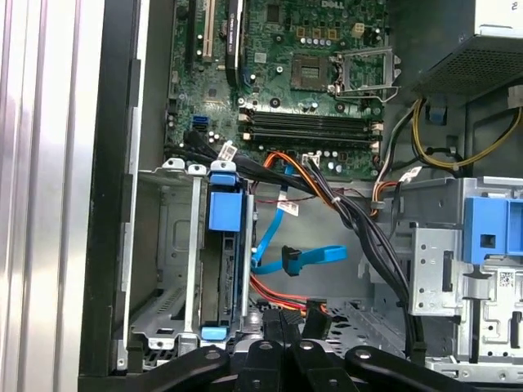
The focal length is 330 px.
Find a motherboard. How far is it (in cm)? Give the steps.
Position in the image: (291, 77)
Edge pixels: (171, 74), (396, 93)
Apparent span = sqrt((396 - 171)^2 + (93 - 74)^2) = 226 px
Real span ≈ 25.1 cm
Depth = focal length * real span / apparent span = 330 * 25.1 / 226 = 36.7 cm
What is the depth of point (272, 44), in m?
0.37
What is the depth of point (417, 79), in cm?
31.7
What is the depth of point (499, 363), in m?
0.22
